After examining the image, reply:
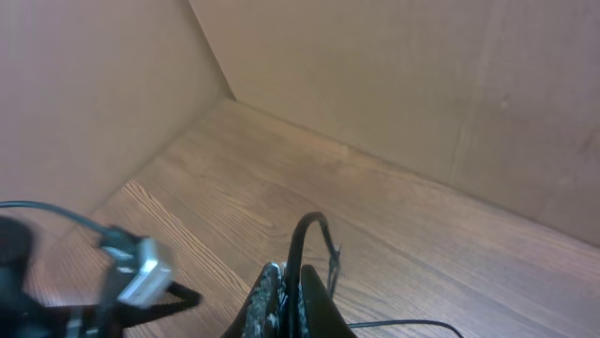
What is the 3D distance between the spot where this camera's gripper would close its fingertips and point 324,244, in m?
0.51

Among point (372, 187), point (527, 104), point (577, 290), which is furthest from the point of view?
point (372, 187)

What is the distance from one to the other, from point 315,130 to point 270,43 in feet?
0.79

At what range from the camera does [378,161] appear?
2.223 feet

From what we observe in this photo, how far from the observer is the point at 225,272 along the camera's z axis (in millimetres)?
606

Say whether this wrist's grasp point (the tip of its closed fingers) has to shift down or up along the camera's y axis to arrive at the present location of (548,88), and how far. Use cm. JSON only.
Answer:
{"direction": "up", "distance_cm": 12.8}

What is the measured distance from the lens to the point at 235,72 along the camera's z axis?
84.8cm

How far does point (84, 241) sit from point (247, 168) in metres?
0.45

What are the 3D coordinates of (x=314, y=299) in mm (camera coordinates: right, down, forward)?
(4, 30, 69)

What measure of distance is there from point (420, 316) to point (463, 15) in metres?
0.43

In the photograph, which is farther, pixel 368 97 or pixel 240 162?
pixel 240 162

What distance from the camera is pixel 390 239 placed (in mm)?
558

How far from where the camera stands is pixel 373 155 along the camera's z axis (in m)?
0.69

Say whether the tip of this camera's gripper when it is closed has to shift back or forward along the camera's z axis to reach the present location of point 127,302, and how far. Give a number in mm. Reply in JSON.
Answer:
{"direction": "forward", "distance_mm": 160}

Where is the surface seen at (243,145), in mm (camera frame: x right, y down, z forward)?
(-147, -61, 834)

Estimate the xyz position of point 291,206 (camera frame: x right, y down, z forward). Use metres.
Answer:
(-0.013, 0.084, 0.664)

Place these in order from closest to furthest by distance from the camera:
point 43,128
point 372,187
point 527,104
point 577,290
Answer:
point 527,104
point 577,290
point 372,187
point 43,128

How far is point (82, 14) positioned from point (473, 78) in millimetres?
778

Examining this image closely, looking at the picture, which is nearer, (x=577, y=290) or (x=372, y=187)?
(x=577, y=290)

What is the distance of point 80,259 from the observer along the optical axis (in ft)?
2.40

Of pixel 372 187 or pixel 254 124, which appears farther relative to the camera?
pixel 254 124

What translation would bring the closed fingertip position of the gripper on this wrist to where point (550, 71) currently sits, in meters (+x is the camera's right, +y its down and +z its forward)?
(0.288, -0.143, 0.247)

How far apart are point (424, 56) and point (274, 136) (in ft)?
1.53

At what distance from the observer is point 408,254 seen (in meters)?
0.53

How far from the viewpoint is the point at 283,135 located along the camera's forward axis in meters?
0.82

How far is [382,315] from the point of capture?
483mm

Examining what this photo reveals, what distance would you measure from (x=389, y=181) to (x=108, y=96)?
0.71 metres
